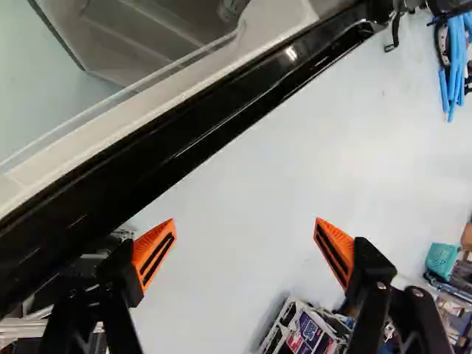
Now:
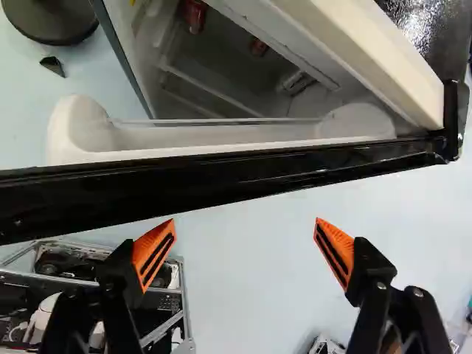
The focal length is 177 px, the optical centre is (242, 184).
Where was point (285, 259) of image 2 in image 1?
[252, 225]
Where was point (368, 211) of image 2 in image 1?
[334, 176]
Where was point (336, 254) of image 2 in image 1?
on the gripper
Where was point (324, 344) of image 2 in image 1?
[293, 303]
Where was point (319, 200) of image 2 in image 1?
[286, 165]
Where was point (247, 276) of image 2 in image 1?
[214, 245]
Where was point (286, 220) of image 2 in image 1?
[252, 186]
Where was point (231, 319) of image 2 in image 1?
[199, 288]
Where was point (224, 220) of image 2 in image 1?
[183, 186]
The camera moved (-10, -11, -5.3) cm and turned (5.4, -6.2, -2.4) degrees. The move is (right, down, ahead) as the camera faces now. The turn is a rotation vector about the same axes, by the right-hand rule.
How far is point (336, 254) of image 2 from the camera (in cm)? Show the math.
Match in image 1: it moves with the camera, so can't triangulate
Depth: about 13.7 cm
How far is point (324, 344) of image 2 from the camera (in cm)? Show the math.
Match in image 1: (293, 303)
Lens distortion: small
Without the rotation = (293, 303) rotated by (-5.4, 6.2, 2.4) degrees = (313, 337)
Disparity in x = 313 - 324 = -11 px
Pixels from centre = 313 - 242 = 71 px
Depth = (focal length * move right - pixels from centre * move ahead) / disparity = (177 * (-10) - 71 * (-5.3)) / (-11) = (-1770 - (-376.3)) / (-11) = -1393.7 / (-11) = 126.7 cm
